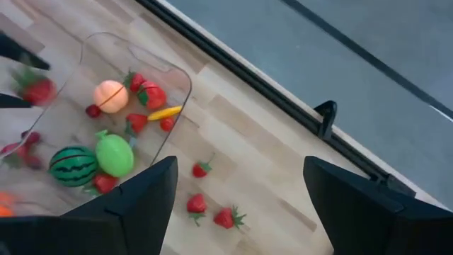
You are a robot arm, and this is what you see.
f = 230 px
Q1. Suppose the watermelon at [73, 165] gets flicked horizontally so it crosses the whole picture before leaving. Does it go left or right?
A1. right

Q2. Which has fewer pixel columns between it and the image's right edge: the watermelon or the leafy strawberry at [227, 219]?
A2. the leafy strawberry

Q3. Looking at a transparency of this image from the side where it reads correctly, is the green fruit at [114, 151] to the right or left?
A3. left

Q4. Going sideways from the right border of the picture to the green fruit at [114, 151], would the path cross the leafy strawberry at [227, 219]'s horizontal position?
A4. yes

